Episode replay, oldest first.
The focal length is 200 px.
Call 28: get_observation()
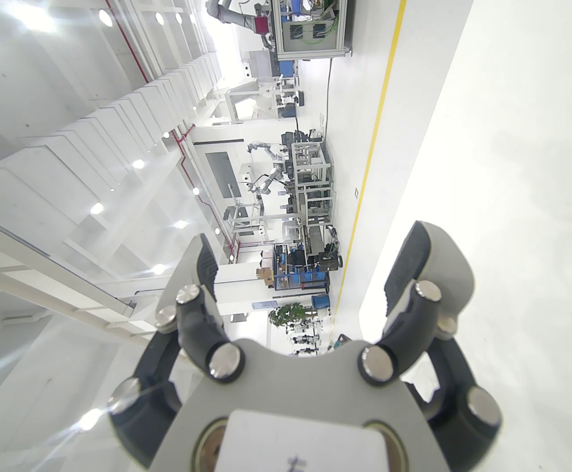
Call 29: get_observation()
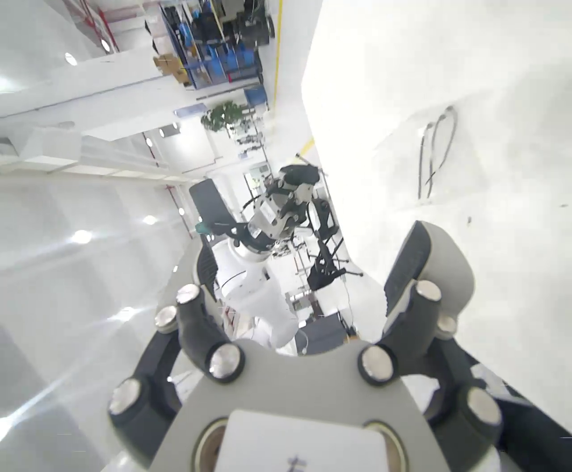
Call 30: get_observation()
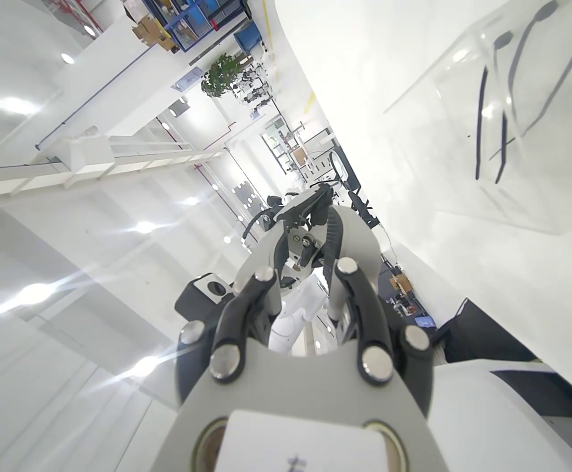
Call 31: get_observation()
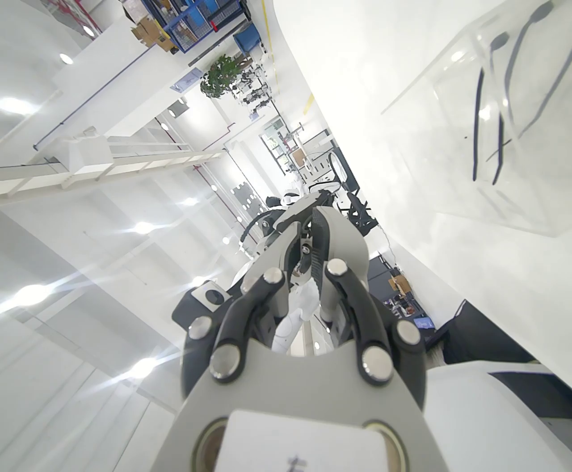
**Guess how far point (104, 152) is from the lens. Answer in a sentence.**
Point (104, 152) sits about 3.98 m away.

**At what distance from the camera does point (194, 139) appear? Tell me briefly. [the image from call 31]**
About 6.58 m.

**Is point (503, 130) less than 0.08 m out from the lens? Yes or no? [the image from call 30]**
No

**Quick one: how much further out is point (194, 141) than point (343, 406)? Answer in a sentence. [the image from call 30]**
I'd say 6.56 m.

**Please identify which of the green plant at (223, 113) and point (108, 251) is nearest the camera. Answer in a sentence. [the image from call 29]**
Point (108, 251) is nearer the lens.

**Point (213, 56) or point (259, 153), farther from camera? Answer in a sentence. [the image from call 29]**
The farther one is point (259, 153).

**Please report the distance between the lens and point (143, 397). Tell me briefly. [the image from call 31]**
Close to 3.88 m.

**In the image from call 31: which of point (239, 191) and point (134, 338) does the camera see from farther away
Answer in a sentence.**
Point (239, 191) is further.

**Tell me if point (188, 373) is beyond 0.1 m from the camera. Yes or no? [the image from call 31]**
No

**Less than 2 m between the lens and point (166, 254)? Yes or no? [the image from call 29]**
No

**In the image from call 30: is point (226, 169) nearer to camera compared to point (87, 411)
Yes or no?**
No

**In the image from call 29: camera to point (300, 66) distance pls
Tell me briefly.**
Somewhere near 2.37 m.

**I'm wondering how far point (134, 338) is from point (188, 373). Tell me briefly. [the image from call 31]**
About 5.41 m apart.

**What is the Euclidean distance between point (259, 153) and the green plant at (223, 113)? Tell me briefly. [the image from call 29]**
roughly 1.46 m

